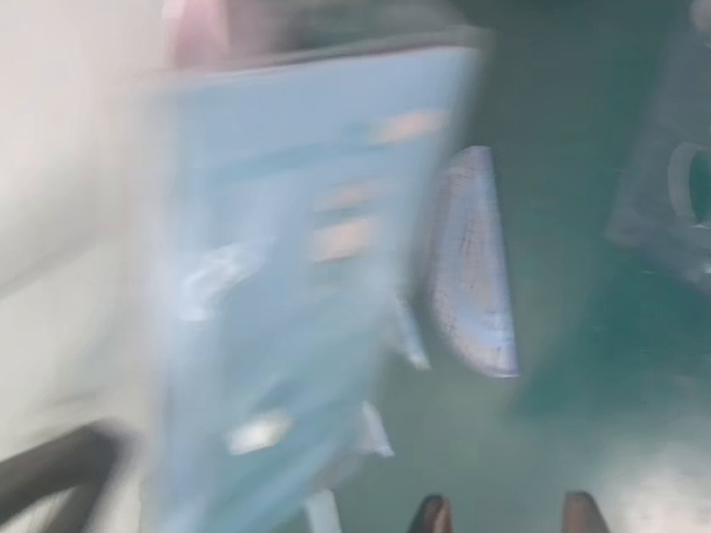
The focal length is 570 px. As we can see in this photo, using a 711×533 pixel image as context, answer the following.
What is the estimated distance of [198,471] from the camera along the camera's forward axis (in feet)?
0.681

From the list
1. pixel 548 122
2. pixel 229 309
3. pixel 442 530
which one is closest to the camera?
pixel 442 530

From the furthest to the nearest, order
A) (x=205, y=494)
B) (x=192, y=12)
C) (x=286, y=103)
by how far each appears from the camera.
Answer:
(x=192, y=12) > (x=205, y=494) > (x=286, y=103)

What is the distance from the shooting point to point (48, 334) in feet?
2.266

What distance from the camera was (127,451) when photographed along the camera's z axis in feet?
0.644

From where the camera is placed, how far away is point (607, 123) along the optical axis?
0.215m

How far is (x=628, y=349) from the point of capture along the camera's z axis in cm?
21.3

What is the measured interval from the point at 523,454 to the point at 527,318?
0.059 meters

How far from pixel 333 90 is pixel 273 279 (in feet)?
0.187

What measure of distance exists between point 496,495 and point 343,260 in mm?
159

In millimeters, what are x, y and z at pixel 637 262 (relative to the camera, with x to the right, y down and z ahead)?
(110, -1, 207)

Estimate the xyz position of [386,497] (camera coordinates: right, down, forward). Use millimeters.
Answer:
(23, 127, 360)

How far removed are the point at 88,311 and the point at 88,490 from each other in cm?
54.6

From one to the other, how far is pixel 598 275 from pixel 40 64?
0.583 meters

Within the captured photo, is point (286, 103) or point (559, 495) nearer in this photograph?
point (286, 103)

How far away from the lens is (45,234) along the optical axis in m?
0.663

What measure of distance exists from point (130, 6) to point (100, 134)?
125 mm

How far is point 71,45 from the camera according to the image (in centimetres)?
62.1

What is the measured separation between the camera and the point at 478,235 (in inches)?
11.17

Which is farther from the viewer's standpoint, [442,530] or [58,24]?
[58,24]

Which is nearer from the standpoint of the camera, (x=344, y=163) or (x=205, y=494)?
(x=344, y=163)

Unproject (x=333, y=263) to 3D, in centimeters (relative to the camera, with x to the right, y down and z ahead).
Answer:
(-0.5, -0.2, 18.3)

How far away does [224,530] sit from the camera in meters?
0.235
